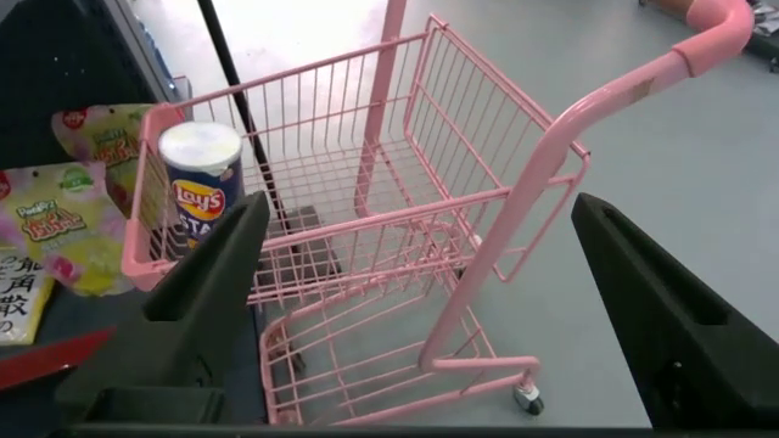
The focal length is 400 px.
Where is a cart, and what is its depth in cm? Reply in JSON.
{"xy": [404, 347], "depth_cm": 104.3}
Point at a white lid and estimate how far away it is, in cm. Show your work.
Location: (199, 145)
Edges: (158, 141), (239, 150)
Size in the image = sqrt((239 - 158)^2 + (150 - 141)^2) = 81 px
Real size: about 6.9 cm
Distance = focal length * real size / size in the image = 400 * 6.9 / 81 = 34.1 cm
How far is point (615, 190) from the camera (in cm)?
149.0
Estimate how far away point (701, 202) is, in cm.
144.6
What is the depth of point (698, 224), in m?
1.384
